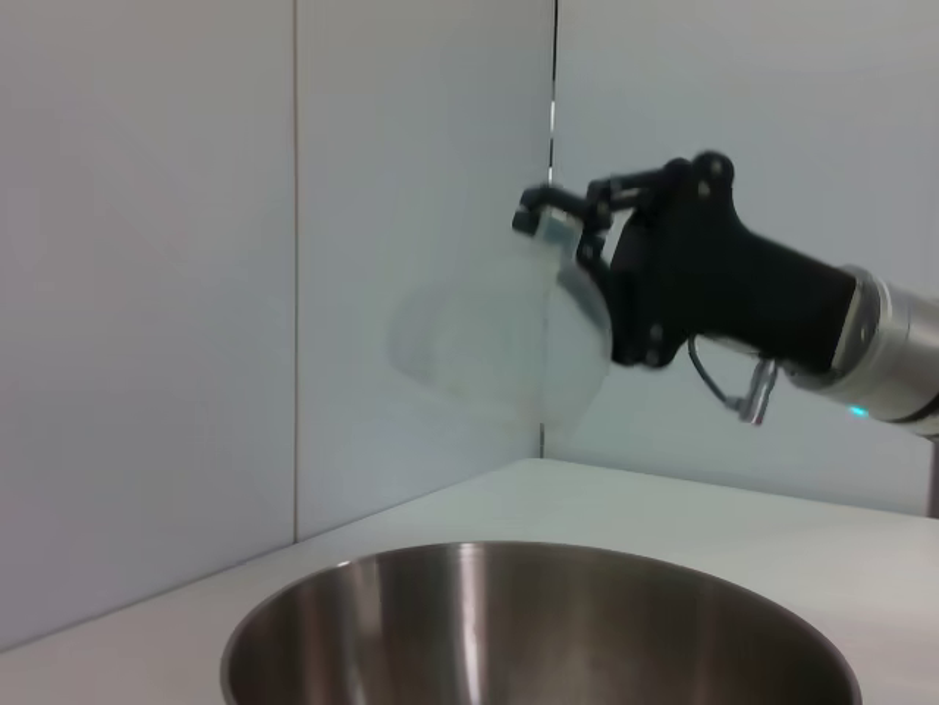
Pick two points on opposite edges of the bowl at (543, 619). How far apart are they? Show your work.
Real span ≈ 21.4 cm
Edge pixels: (239, 623), (807, 623)
Span in pixels = 807 - 239 = 568 px
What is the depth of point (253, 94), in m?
0.63
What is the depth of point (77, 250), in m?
0.53
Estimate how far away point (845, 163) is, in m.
0.84
